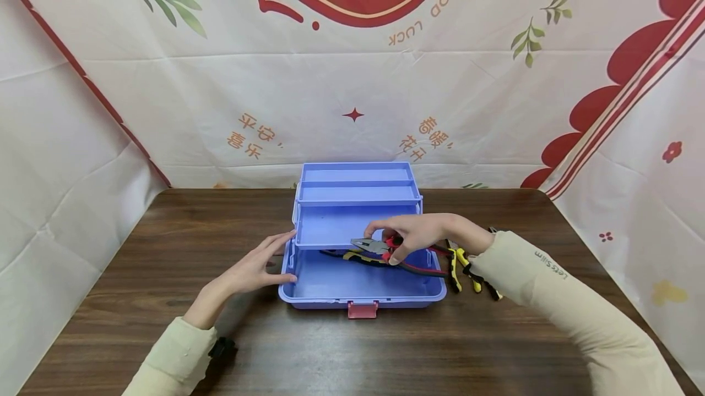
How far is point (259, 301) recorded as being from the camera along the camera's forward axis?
48.2 cm

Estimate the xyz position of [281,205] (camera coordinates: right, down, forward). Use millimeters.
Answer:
(-156, 20, 672)

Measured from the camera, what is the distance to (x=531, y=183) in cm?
68.7

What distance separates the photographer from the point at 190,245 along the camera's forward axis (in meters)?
0.57

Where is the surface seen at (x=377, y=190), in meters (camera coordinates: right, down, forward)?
(0.071, -0.016, 0.534)

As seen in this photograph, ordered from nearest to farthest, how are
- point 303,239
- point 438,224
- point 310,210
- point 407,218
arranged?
point 438,224
point 407,218
point 303,239
point 310,210

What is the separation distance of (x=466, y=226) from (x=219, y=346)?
381 millimetres

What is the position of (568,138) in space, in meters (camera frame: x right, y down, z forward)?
(0.497, -0.146, 0.576)

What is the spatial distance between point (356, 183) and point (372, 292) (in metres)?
0.24

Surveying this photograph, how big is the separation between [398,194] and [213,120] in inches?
16.00

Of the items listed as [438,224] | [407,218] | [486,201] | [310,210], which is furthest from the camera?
[486,201]

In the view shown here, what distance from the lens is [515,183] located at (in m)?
0.68

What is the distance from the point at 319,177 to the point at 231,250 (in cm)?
25.6

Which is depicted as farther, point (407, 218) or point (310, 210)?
point (310, 210)

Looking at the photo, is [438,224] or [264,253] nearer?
[438,224]

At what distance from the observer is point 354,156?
2.039 feet

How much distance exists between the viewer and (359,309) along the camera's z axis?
442mm

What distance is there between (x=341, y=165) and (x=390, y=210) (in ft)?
0.50

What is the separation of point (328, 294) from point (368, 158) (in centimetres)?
34.3

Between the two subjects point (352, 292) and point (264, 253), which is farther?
point (352, 292)

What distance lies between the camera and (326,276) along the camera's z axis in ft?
1.69

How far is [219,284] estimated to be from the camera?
37.3cm

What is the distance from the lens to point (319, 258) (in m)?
0.54
